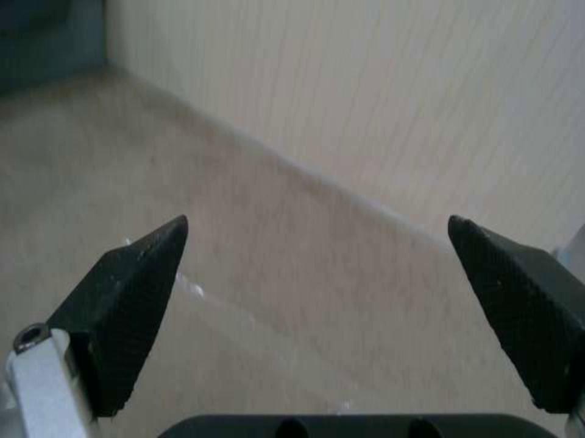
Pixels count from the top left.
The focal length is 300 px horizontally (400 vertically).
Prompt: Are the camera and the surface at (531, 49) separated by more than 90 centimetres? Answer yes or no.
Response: No

